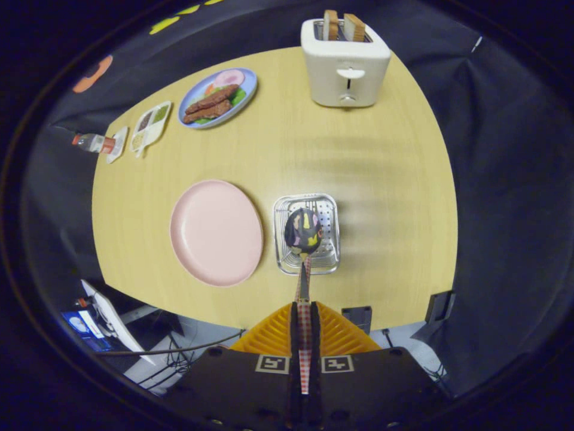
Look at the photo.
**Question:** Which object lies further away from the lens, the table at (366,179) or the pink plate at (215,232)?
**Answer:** The pink plate, I'd say.

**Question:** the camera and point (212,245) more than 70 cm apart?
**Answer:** Nope.

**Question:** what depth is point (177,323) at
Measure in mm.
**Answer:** Point (177,323) sits about 1288 mm away.

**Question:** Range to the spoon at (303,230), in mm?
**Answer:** 166 mm.

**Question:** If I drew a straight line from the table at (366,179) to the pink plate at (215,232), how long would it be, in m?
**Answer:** Somewhere around 0.289 m.

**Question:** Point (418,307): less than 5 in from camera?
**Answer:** Nope.

